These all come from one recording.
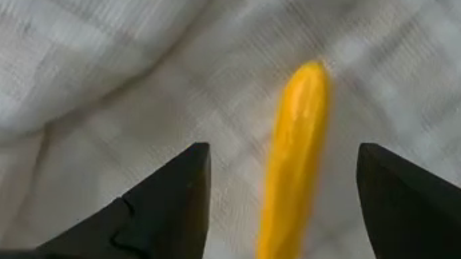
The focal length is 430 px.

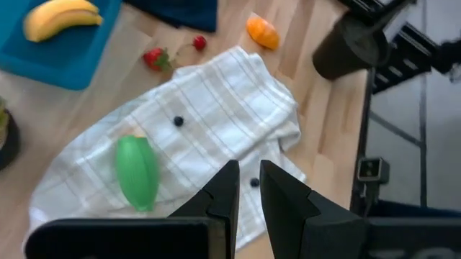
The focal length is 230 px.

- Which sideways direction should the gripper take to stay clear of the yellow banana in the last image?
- Right.
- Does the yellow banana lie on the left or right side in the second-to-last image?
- Right.
